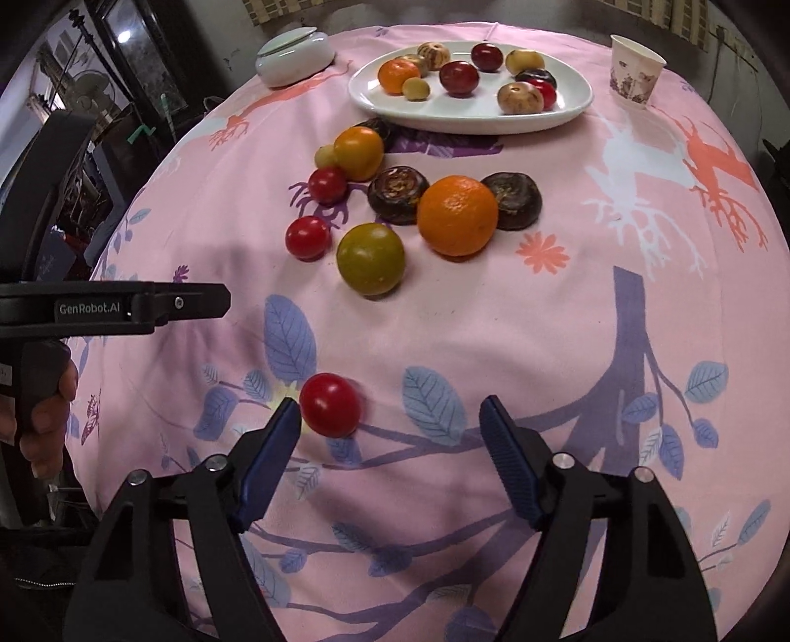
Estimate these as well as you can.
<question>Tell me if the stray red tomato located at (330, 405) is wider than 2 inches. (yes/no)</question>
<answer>No</answer>
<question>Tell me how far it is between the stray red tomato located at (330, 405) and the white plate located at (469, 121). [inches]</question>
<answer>Approx. 8 inches</answer>
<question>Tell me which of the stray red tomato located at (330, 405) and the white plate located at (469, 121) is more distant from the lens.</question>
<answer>The white plate</answer>
